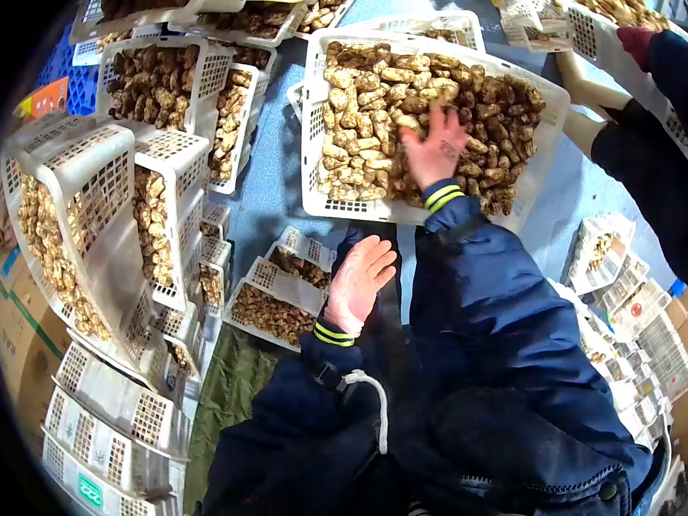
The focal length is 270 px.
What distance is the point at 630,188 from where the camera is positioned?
345 millimetres

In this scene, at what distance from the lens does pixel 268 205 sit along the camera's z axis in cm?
106.9

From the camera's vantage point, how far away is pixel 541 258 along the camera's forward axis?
3.710 feet

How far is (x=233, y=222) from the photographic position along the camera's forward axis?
3.698 ft

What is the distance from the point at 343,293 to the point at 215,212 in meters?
0.848

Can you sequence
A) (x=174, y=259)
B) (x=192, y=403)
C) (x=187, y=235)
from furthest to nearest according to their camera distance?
(x=192, y=403) > (x=187, y=235) > (x=174, y=259)

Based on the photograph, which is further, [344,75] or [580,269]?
[580,269]

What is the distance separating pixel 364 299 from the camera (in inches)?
16.02

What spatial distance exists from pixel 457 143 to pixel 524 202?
9.04 inches

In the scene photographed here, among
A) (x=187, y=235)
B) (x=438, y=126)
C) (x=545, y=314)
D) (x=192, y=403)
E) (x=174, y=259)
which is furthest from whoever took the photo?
(x=192, y=403)

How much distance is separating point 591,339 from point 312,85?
148.0cm

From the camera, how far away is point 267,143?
88.9 centimetres

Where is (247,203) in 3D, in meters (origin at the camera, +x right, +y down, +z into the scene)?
(-0.416, -0.227, 1.065)

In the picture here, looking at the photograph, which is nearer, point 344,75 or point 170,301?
point 344,75

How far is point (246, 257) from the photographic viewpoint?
4.017 ft

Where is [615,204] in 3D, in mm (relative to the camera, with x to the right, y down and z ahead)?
(1398, -292, 805)

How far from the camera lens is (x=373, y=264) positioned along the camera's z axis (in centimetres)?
43.7

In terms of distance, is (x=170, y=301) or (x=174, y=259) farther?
(x=170, y=301)

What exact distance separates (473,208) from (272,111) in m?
0.791

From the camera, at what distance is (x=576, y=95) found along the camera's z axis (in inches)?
20.46

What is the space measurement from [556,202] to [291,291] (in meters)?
1.229

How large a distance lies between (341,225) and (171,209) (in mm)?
884

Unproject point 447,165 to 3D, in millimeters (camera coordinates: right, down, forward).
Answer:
(156, -143, 367)
